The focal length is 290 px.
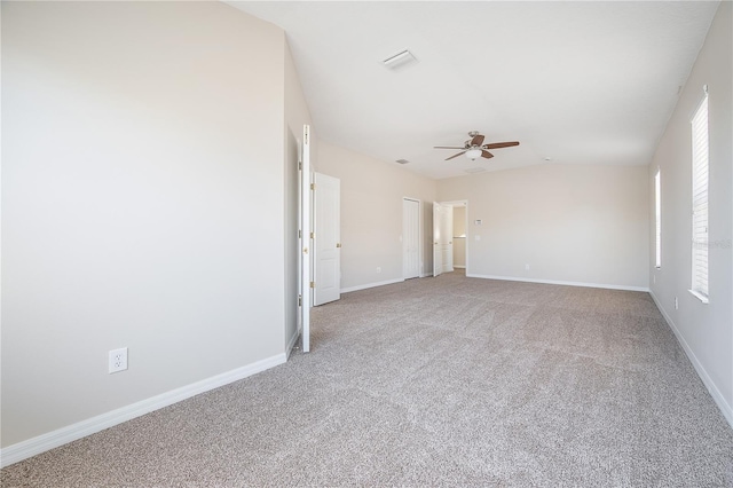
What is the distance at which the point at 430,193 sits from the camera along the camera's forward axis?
814 cm

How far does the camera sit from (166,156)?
1839 mm

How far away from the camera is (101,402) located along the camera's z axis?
5.37 ft

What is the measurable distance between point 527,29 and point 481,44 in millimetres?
346

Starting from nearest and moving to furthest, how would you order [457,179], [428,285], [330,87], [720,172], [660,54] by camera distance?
[720,172] → [660,54] → [330,87] → [428,285] → [457,179]

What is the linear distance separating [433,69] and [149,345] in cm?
327

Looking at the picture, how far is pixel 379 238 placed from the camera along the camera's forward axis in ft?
20.9

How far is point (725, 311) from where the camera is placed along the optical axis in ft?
5.87

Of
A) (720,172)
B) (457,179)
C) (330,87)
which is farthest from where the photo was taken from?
(457,179)

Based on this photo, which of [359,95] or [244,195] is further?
[359,95]

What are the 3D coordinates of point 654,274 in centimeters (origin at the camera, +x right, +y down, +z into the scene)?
(483, 51, 493)

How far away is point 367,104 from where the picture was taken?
12.3 ft

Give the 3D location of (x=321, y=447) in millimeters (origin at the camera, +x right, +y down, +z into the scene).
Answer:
(-227, 1020, 1478)

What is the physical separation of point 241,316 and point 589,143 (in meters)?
5.68

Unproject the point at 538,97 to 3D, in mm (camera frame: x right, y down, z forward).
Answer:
(1955, -1656, 3338)

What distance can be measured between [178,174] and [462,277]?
684cm

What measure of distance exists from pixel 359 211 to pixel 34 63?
4673 millimetres

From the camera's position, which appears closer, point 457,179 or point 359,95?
point 359,95

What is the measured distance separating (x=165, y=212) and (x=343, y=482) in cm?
178

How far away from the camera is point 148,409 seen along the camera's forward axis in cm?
177

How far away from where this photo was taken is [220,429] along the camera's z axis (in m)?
1.62

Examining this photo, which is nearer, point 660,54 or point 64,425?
point 64,425

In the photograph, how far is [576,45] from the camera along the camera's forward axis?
240cm
